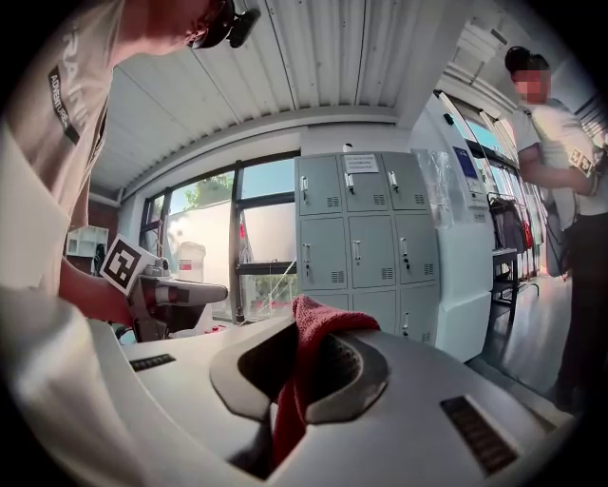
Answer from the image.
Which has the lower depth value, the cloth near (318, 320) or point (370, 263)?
cloth near (318, 320)
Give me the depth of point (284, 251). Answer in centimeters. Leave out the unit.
171
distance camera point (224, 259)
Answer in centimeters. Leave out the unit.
175
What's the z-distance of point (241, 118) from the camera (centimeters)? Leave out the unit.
140
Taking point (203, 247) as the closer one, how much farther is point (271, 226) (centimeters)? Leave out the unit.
42
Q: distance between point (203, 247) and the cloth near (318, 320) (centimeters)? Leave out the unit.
166
